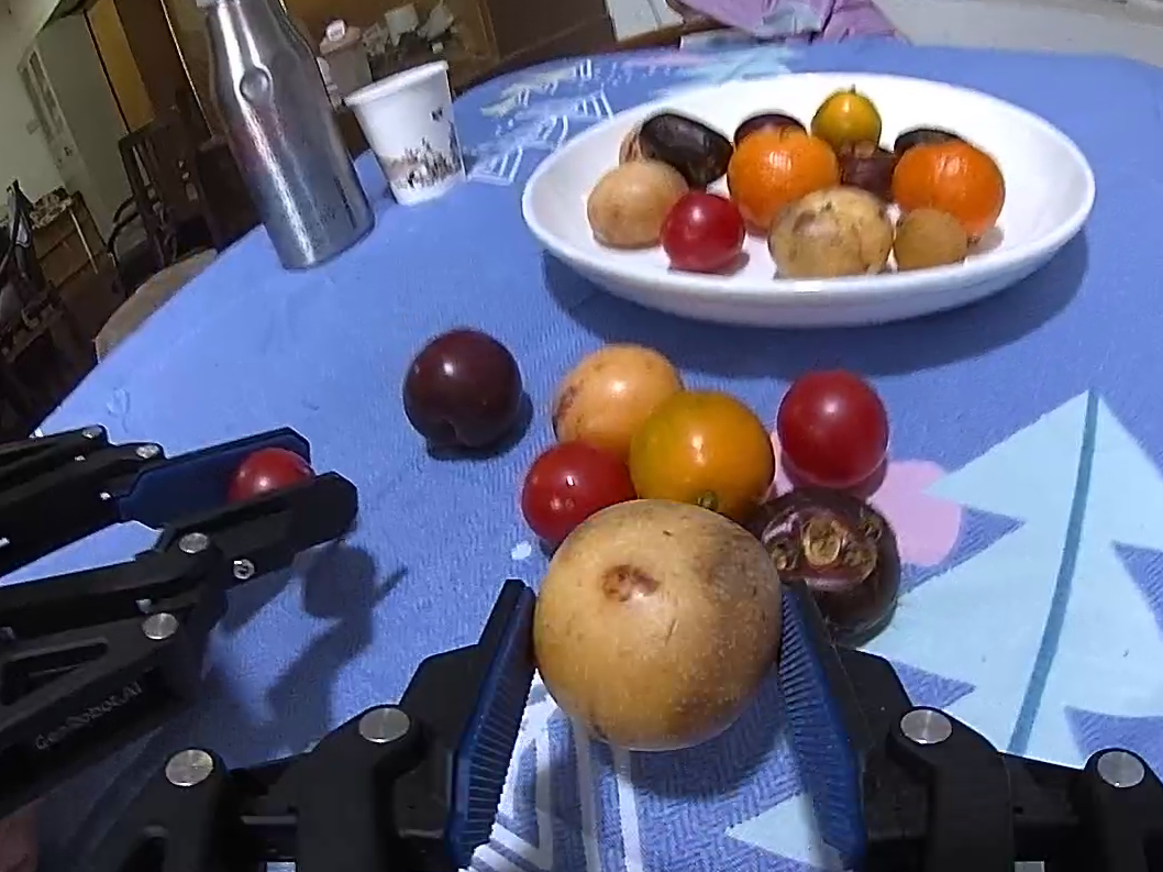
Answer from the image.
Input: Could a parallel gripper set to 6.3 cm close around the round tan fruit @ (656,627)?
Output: yes
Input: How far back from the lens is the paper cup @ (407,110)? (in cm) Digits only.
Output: 38.2
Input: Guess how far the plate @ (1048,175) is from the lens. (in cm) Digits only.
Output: 25.9
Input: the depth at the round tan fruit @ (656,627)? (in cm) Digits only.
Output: 10.1
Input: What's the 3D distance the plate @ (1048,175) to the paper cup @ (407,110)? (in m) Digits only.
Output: 0.373
